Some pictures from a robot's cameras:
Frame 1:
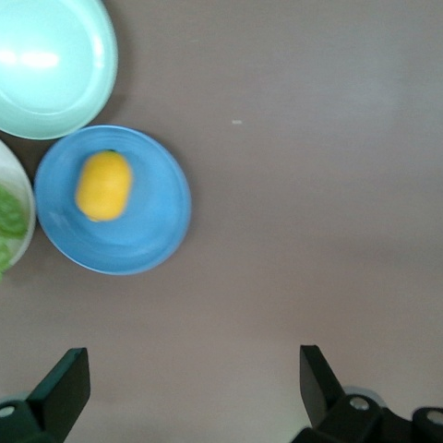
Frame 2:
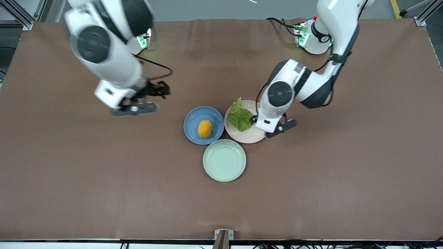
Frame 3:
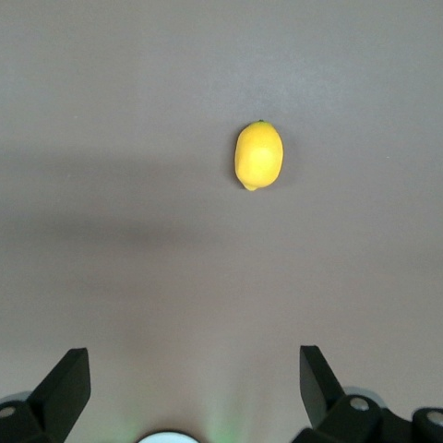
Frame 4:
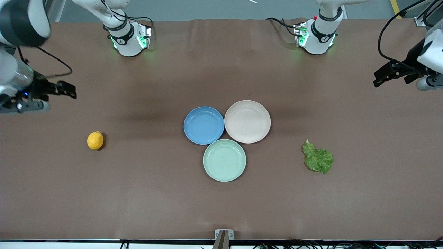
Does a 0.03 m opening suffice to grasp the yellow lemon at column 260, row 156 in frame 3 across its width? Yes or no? no
